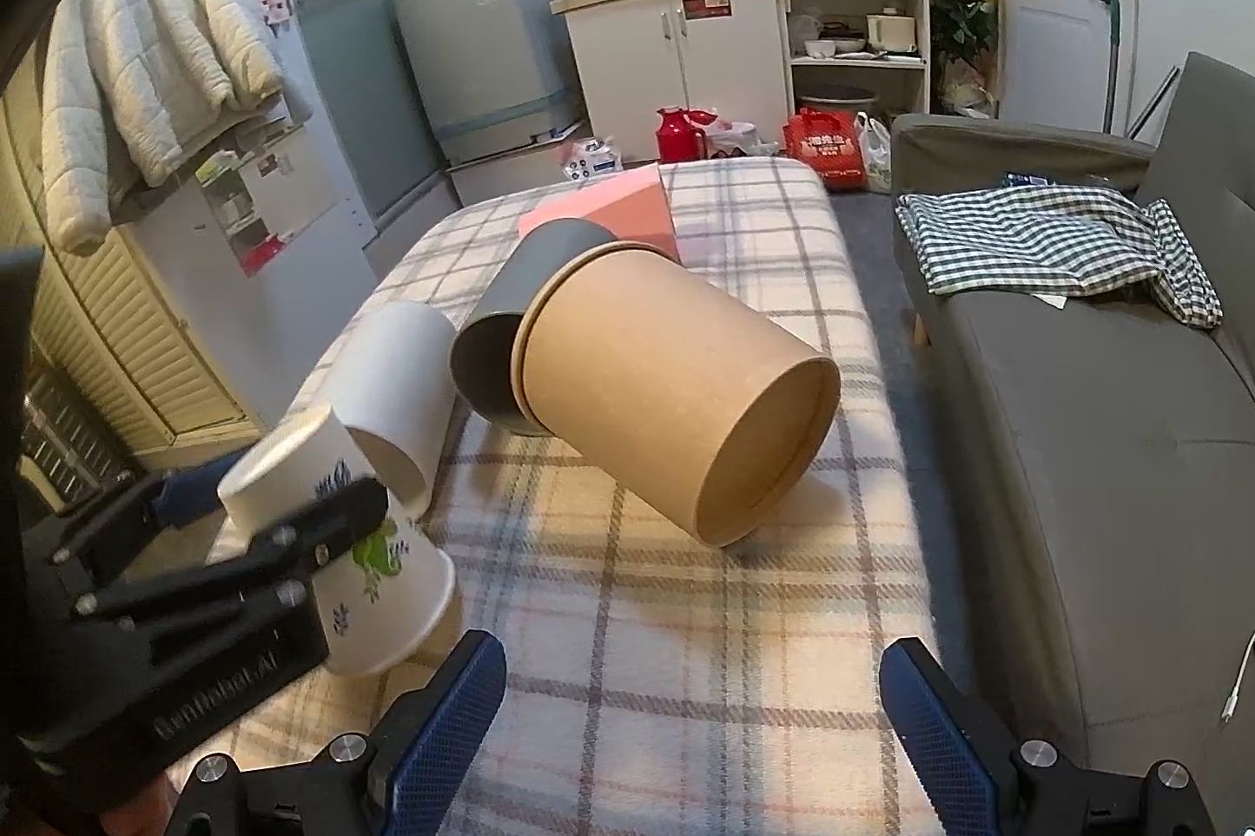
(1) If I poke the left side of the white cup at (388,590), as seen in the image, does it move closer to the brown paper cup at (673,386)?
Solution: yes
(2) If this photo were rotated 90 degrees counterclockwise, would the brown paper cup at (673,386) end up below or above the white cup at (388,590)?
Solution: above
